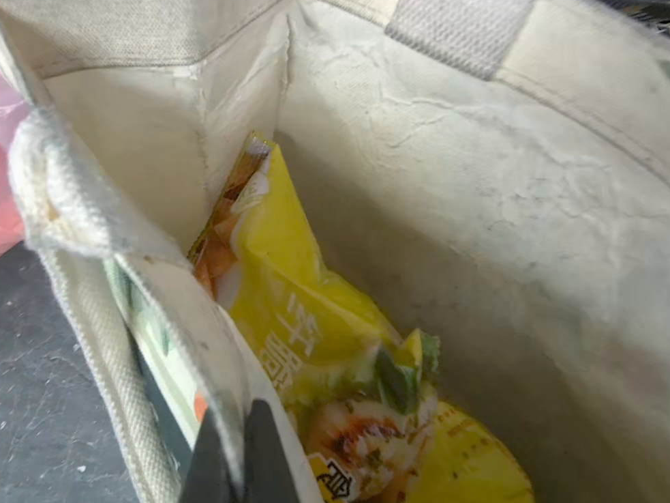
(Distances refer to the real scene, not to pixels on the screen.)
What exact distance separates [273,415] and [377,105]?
0.12 meters

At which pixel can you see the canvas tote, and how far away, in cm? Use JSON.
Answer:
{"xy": [554, 222], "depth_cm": 15.7}

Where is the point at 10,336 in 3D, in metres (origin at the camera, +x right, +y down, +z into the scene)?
(-0.255, 0.064, 0.331)

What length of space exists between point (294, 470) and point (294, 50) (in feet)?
0.46

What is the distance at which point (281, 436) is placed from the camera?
0.284ft

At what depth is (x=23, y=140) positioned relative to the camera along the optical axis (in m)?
0.08

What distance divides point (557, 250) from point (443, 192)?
39 millimetres

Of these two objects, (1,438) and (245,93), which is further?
(1,438)

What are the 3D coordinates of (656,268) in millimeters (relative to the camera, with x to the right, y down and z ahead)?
(79, 2, 138)

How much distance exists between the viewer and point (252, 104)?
174 mm

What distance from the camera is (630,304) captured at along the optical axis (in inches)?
5.88

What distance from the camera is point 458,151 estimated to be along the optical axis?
0.539 feet

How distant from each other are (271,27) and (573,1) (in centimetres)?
9.0

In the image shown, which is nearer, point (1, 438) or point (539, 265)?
point (539, 265)

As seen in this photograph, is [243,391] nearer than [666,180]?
Yes

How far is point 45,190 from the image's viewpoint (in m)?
0.08

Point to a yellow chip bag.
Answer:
(306, 329)

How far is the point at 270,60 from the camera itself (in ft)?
0.55

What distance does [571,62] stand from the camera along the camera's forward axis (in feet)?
0.41
